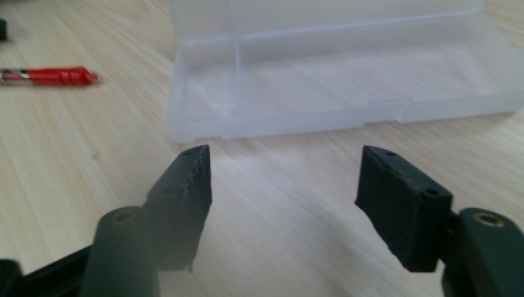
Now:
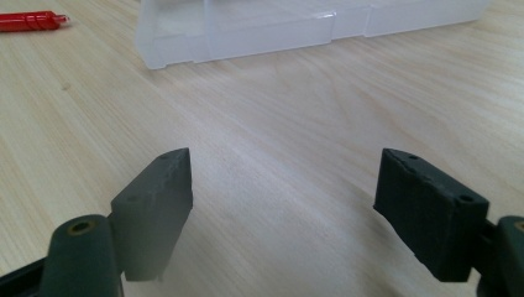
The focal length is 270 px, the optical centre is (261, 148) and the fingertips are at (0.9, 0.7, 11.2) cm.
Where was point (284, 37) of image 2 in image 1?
[316, 122]
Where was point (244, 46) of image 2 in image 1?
[274, 128]
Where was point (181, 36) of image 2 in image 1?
[211, 117]
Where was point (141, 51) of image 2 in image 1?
[171, 127]
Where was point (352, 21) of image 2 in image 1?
[388, 110]
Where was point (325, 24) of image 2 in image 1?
[359, 112]
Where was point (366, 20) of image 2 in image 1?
[403, 109]
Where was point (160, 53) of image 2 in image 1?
[189, 130]
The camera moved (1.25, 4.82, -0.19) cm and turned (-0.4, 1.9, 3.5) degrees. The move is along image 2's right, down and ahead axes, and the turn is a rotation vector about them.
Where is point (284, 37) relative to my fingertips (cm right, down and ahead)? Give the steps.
Same point in image 1: (316, 122)
Lens distortion: small
Without the rotation = (316, 122) rotated by (0.4, -1.9, -3.5) degrees = (305, 117)
Shift in y = 117 − 37 = 80 px
Pixels from centre = 117 − 148 = -31 px
Depth = (focal length × move down − pixels from centre × move ahead) / shift = (270 × 4.82 − (-31) × (-0.19)) / 80 = (1301.4 − 5.89) / 80 = 1295.51 / 80 = 16.2 cm
Right of the camera = (x − centre x) × depth / focal length = (284 − 261) × 16.2 / 270 = 1.4 cm
Down from the camera = (y − centre y) × depth / focal length = (37 − 148) × 16.2 / 270 = -6.7 cm
Offset = (right, down, depth) − fingertips = (1.4, -6.7, 16.2) − (0.9, 0.7, 11.2) = (0.5, -7.4, 5.0) cm
Between the fingers? no
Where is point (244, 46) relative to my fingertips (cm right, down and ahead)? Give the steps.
Same point in image 1: (274, 128)
Lens distortion: small
Without the rotation = (274, 128) rotated by (0.4, -1.9, -3.5) degrees = (264, 126)
Shift in y = 126 − 46 = 80 px
Pixels from centre = 126 − 148 = -22 px
Depth = (focal length × move down − pixels from centre × move ahead) / shift = (270 × 4.82 − (-22) × (-0.19)) / 80 = (1301.4 − 4.18) / 80 = 1297.22 / 80 = 16.2 cm
Right of the camera = (x − centre x) × depth / focal length = (244 − 261) × 16.2 / 270 = -1.0 cm
Down from the camera = (y − centre y) × depth / focal length = (46 − 148) × 16.2 / 270 = -6.1 cm
Offset = (right, down, depth) − fingertips = (-1.0, -6.1, 16.2) − (0.9, 0.7, 11.2) = (-1.9, -6.8, 5.0) cm
Between the fingers? no
